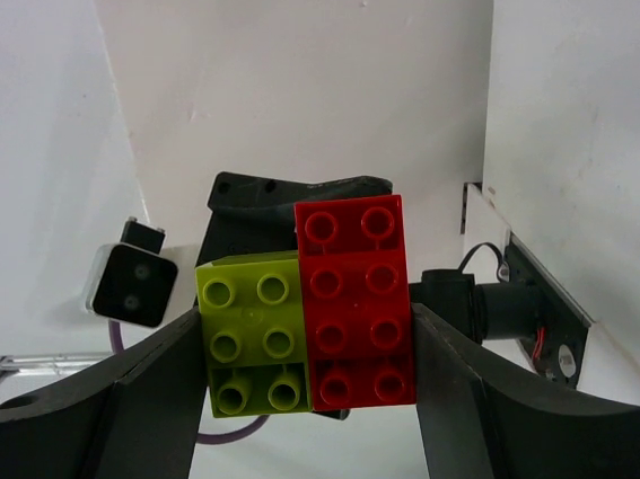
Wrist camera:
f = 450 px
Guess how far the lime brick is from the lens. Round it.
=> 13 centimeters
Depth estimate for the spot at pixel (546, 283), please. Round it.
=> 44 centimeters
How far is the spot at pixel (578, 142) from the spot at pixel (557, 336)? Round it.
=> 18 centimeters
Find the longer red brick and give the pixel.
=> (353, 308)
